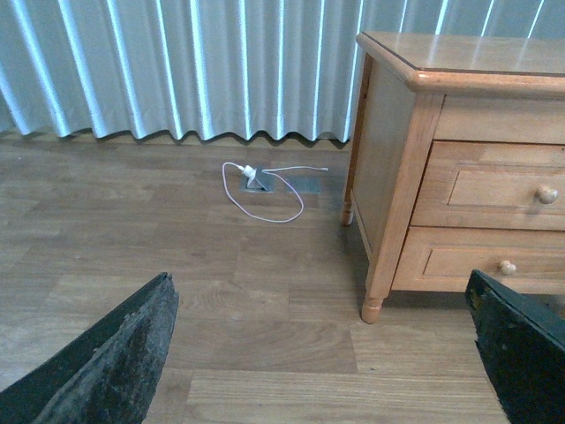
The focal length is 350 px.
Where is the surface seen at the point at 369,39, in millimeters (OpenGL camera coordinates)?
(166, 339, -668)

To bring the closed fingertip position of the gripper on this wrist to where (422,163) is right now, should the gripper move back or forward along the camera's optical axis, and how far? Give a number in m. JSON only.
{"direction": "forward", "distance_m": 0.405}

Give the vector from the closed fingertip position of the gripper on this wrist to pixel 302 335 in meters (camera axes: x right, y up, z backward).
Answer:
(0.032, -0.220, -0.619)

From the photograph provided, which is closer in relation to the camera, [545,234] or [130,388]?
[130,388]

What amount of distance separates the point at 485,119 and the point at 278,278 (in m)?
0.557

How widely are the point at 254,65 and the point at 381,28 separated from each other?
481 mm

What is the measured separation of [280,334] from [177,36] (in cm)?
110.2

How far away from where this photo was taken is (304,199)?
3.822ft

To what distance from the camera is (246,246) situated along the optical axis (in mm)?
957

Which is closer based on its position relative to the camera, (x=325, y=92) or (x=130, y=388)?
(x=130, y=388)

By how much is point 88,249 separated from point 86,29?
83.9cm

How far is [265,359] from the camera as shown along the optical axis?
67.1cm

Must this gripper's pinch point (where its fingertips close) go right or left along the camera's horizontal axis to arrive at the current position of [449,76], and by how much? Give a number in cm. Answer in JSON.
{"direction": "right", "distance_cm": 19.5}

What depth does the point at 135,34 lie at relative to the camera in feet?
4.128

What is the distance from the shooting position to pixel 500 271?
621 millimetres

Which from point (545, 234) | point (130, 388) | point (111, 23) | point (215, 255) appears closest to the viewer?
point (130, 388)

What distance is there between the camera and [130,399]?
0.078 metres

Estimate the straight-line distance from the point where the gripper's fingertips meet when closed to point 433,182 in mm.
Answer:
482

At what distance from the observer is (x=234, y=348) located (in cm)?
68.9

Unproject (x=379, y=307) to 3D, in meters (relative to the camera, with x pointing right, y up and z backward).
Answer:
(0.195, -0.183, -0.711)

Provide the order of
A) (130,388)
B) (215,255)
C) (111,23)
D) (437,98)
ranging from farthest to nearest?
(111,23) → (215,255) → (437,98) → (130,388)

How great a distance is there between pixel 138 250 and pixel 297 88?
886 mm

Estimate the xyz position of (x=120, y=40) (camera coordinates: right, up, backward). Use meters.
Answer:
(-0.580, 0.634, -1.250)

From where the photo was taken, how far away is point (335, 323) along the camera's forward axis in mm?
746

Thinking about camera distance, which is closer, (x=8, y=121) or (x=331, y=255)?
(x=331, y=255)

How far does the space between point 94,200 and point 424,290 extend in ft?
3.252

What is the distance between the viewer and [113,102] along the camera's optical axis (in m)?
1.410
